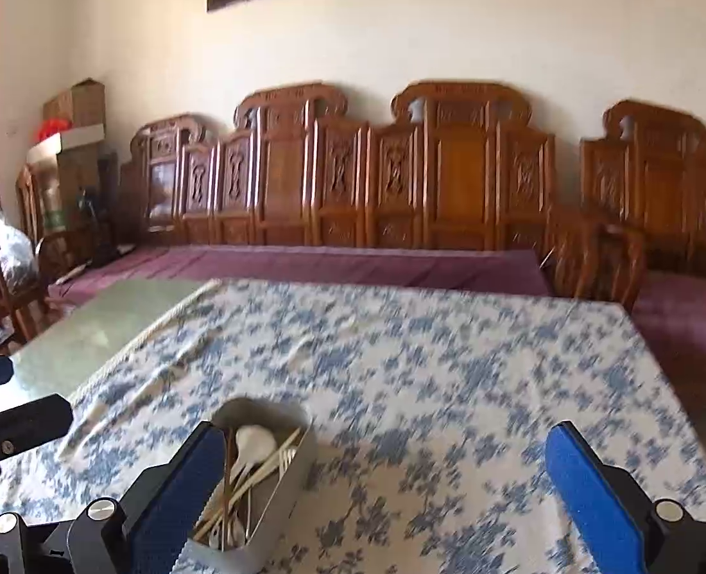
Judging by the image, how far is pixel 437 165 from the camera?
1.392 metres

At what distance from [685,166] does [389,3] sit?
4.327ft

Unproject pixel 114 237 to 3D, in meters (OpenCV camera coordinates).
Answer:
(-1.315, -0.294, 1.883)

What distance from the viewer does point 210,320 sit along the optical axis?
78.2 cm

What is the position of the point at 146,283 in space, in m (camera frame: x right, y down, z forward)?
(-0.599, -0.019, 1.033)

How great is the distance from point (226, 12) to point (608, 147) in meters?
1.737

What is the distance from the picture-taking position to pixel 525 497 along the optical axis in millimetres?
348

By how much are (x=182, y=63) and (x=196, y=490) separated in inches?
81.91

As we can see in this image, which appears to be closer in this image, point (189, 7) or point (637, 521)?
point (637, 521)

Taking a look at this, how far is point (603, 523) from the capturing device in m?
0.066

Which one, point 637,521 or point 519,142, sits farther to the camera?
point 519,142

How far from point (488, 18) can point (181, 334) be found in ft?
4.839

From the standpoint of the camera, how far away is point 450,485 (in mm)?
381

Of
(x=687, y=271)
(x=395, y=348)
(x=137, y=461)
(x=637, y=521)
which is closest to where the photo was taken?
(x=637, y=521)

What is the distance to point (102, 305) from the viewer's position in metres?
0.914

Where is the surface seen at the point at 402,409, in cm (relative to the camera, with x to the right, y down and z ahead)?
(6.4, 16.3, 50.7)

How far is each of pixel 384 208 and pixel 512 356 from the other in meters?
0.980

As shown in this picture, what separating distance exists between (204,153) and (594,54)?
1714 mm

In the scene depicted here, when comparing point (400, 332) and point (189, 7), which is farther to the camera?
point (189, 7)

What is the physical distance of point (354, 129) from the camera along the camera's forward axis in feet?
4.797

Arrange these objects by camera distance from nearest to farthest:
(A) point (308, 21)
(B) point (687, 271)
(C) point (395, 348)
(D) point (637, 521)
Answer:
(D) point (637, 521) → (C) point (395, 348) → (B) point (687, 271) → (A) point (308, 21)

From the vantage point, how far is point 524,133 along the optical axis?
49.97 inches

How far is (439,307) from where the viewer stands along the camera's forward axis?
0.773m
